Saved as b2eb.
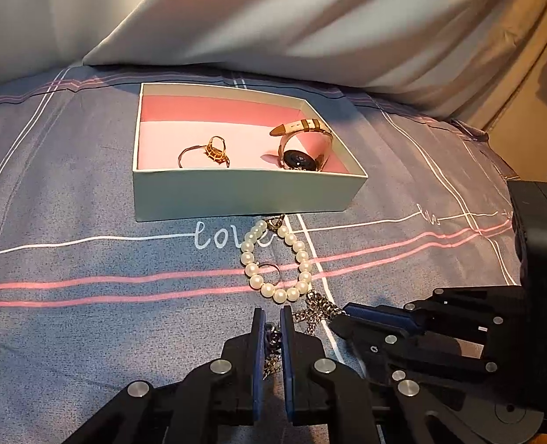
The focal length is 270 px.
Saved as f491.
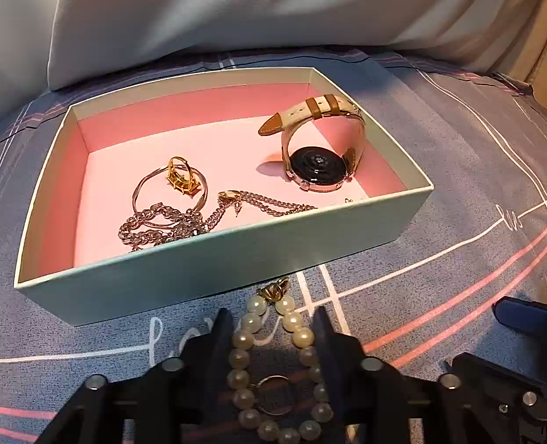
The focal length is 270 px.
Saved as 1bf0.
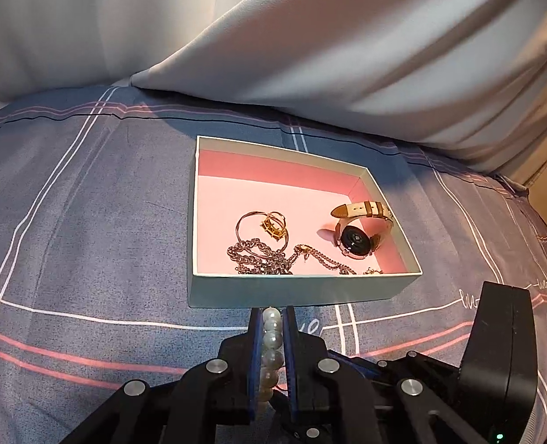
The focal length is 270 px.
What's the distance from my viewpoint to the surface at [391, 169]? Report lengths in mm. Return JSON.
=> {"value_mm": 412}
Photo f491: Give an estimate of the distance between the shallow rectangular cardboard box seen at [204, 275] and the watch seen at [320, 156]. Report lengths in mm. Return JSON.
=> {"value_mm": 121}
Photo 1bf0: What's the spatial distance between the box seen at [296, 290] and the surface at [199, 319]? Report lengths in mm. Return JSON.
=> {"value_mm": 73}
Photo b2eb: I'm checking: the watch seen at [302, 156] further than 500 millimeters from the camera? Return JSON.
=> {"value": false}
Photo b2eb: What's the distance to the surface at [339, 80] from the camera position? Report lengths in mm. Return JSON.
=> {"value_mm": 456}
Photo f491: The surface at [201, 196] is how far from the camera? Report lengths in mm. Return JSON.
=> {"value_mm": 166}
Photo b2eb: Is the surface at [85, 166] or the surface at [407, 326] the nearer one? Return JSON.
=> {"value": "surface at [407, 326]"}
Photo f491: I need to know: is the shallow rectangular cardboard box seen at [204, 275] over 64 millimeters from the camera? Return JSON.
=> {"value": true}
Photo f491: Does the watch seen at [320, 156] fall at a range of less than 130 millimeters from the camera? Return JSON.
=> {"value": false}
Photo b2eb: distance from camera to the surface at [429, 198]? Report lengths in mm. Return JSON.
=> {"value_mm": 339}
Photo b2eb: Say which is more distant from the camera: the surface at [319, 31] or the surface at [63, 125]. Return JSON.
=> {"value": "surface at [319, 31]"}
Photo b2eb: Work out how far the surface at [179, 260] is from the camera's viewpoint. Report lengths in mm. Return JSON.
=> {"value_mm": 174}
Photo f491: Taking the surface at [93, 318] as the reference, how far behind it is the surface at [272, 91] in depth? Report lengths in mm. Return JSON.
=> {"value_mm": 106}
